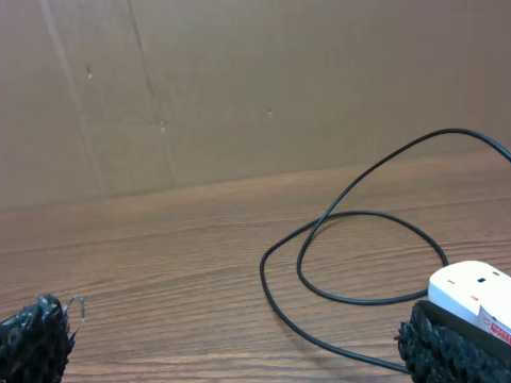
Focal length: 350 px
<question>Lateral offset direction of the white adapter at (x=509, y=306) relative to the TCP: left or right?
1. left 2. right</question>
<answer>2.</answer>
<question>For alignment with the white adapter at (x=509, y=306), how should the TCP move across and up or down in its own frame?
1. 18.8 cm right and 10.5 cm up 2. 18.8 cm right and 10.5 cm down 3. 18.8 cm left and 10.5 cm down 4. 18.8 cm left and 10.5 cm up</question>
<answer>2.</answer>
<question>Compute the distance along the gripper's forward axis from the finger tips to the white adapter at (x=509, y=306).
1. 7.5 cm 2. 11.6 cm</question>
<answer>2.</answer>
